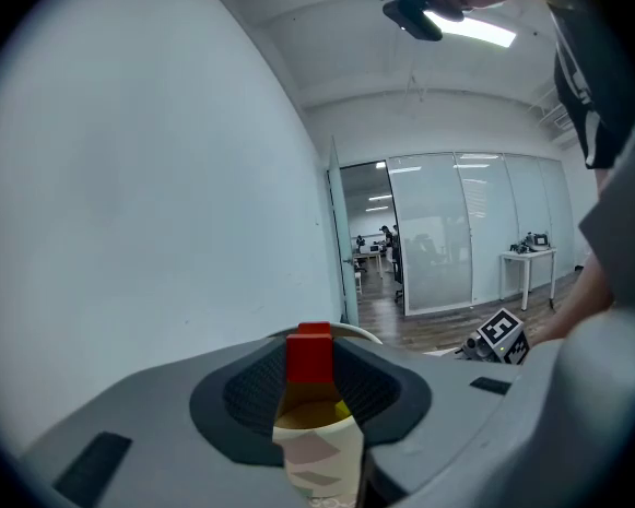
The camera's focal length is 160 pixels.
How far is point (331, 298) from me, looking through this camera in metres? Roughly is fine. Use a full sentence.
From the viewpoint of this photo, point (331, 298) is 1.8 m away.
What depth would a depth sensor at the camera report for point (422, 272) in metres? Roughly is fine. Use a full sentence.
In this image, the depth of point (422, 272) is roughly 2.3 m.
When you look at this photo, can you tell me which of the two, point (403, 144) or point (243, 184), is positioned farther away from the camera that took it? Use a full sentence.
Depth comparison of point (403, 144) and point (243, 184): the farther is point (403, 144).
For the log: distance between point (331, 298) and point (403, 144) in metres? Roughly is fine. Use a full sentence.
Taking depth into account, point (331, 298) and point (403, 144) are 2.4 m apart.
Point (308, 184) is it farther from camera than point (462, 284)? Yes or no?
no
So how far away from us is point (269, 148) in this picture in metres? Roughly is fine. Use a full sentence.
From the viewpoint of this photo, point (269, 148) is 0.8 m away.
